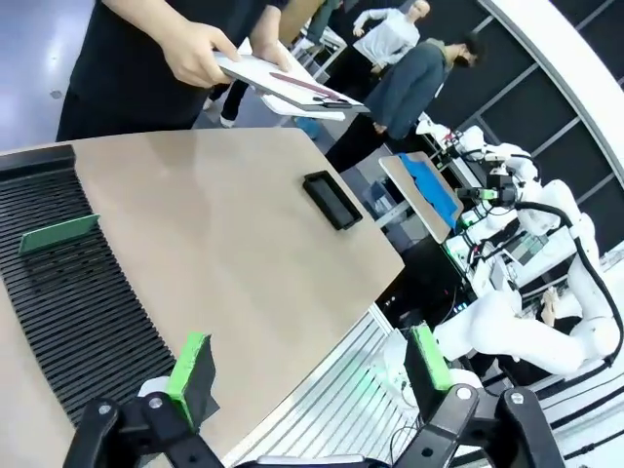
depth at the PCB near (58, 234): 39 cm
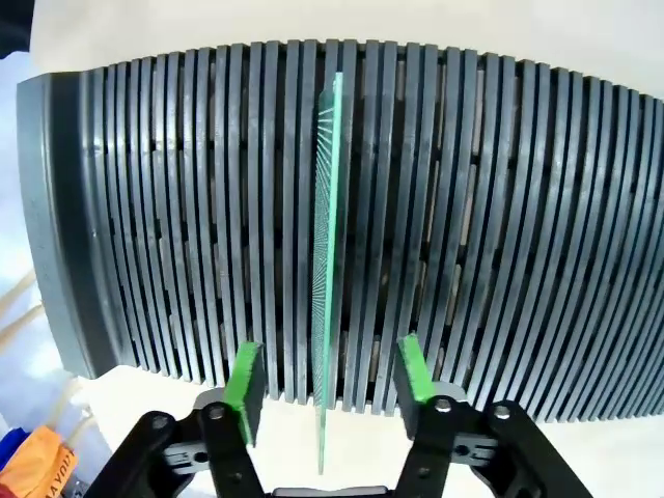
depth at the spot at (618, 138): 12 cm
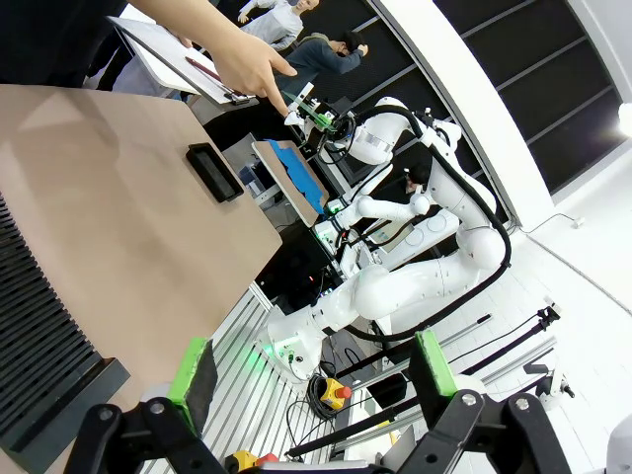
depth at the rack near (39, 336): 30 cm
